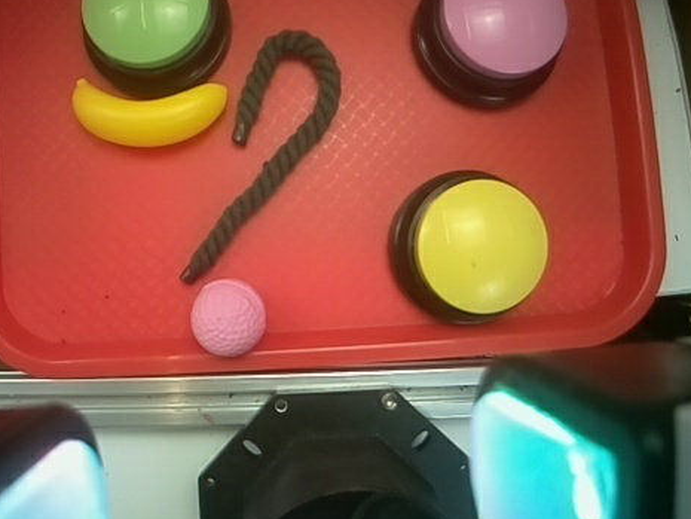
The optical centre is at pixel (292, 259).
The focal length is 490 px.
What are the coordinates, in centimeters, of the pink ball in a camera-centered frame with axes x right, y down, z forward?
-3.3, 2.9, 25.7
